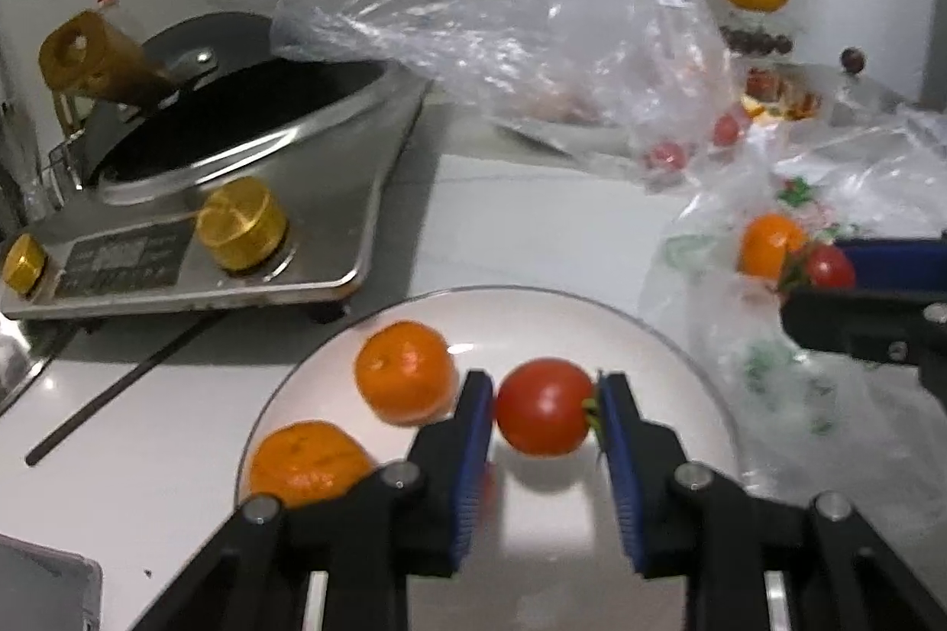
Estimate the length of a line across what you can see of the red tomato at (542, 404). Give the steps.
True span ≈ 2.7 cm
Endpoints: (536, 457), (549, 357)
Apparent span = √((549 − 536)² + (457 − 357)²) = 101 px
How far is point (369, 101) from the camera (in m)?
0.28
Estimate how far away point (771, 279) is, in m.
0.22
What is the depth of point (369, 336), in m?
0.19
